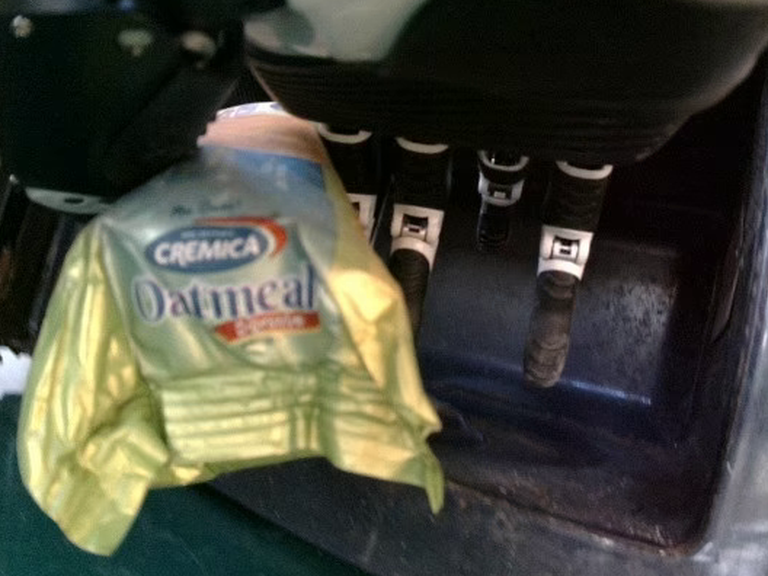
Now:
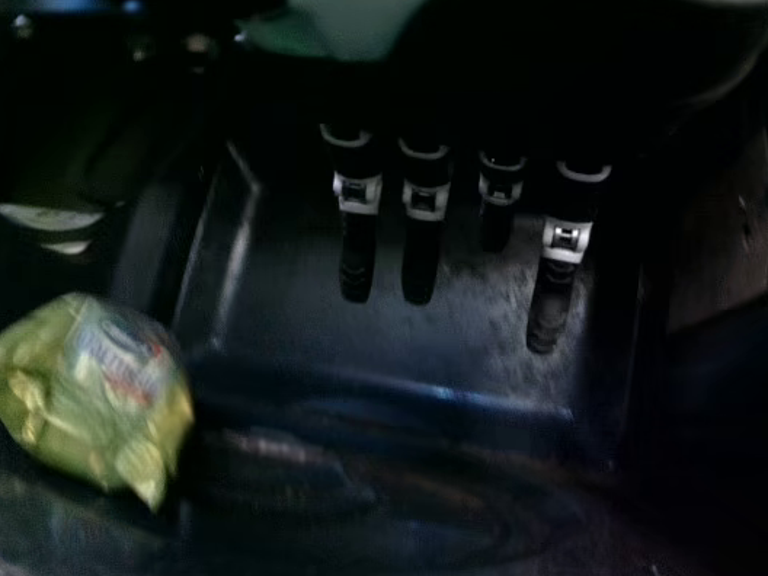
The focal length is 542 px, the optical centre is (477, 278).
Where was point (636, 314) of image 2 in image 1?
[706, 326]
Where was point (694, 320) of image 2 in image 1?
[716, 337]
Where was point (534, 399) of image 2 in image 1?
[623, 388]
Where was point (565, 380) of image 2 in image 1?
[649, 375]
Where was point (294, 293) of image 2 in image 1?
[444, 296]
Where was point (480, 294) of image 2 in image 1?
[586, 303]
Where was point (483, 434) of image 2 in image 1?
[580, 412]
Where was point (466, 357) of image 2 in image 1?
[572, 352]
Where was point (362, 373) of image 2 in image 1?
[493, 360]
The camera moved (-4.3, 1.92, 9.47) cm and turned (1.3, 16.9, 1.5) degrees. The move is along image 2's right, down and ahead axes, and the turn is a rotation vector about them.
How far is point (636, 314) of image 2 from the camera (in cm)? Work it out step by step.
Match in image 1: (706, 326)
Lens distortion: too large to triangulate
Depth: about 32.0 cm
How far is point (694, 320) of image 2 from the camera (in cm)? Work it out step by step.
Match in image 1: (716, 337)
Lens distortion: too large to triangulate
Depth: about 20.9 cm
